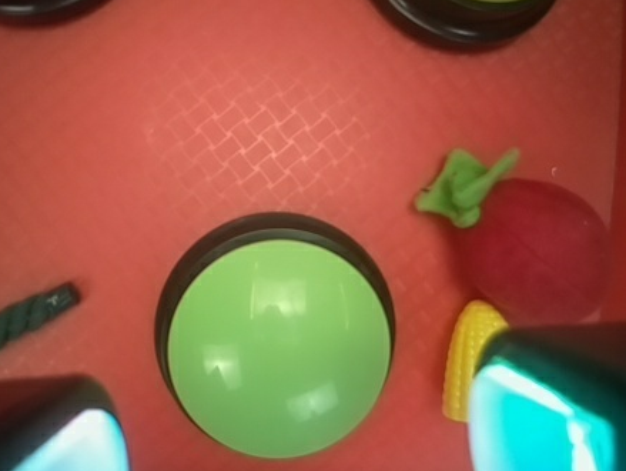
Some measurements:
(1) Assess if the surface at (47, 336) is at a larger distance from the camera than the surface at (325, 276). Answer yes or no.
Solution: Yes
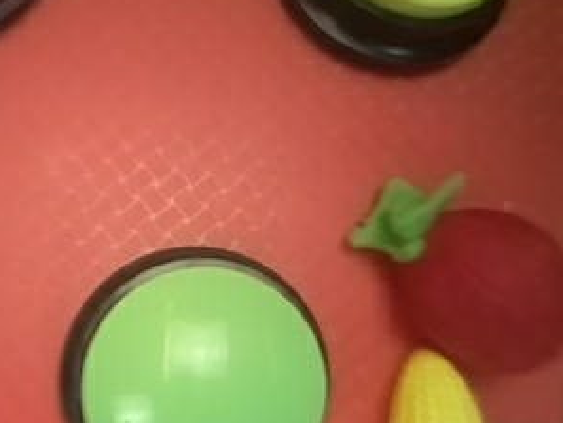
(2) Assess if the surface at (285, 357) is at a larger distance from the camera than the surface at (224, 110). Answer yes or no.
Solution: No
